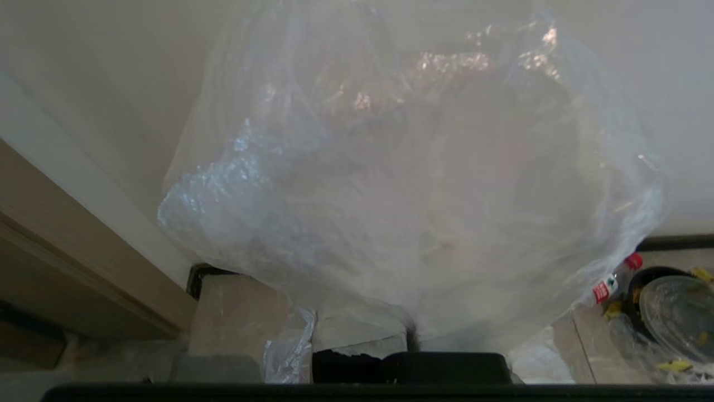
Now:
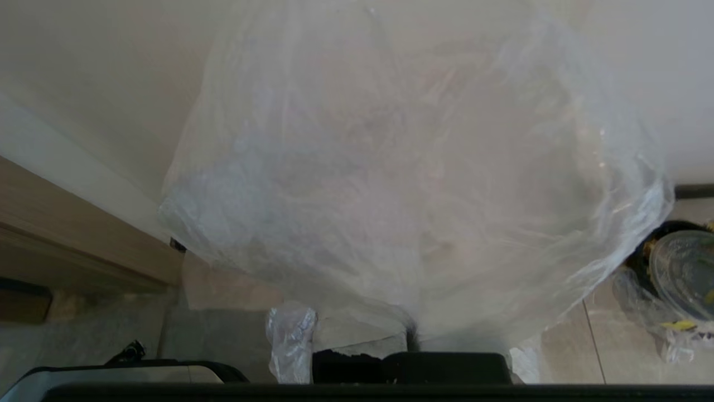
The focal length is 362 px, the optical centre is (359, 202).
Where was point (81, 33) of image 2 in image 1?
[150, 97]
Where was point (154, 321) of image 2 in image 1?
[162, 368]
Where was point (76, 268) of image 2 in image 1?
[103, 303]
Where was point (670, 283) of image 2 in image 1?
[662, 326]
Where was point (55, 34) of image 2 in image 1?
[130, 98]
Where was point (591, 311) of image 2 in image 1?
[592, 358]
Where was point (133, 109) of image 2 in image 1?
[175, 159]
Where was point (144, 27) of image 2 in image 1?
[199, 92]
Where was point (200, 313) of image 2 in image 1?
[208, 359]
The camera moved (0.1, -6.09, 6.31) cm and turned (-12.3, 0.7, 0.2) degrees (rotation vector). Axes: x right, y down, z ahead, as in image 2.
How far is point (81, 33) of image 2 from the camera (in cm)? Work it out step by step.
In image 1: (150, 97)
Lens distortion: small
Without the rotation = (150, 97) rotated by (12.3, -0.7, -0.2) degrees = (124, 5)
Parallax in x = 124 - 81 = 43 px
Pixels from centre = 124 - 359 = -235 px
Depth = (focal length × move right - pixels from centre × move ahead) / parallax = (362 × 0.1 - (-235) × 6.31) / 43 = (36.2 - (-1482.85)) / 43 = 1519.05 / 43 = 35.3 cm
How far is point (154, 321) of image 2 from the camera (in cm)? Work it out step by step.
In image 1: (162, 368)
Lens distortion: small
Without the rotation = (162, 368) rotated by (12.3, -0.7, -0.2) degrees = (171, 283)
Parallax in y = 283 - 321 = -38 px
Pixels from centre = 283 - 202 = 81 px
Depth = (focal length × move down - pixels from centre × move ahead) / parallax = (362 × (-6.09) - 81 × 6.31) / (-38) = (-2204.58 - 511.11) / (-38) = -2715.69 / (-38) = 71.5 cm
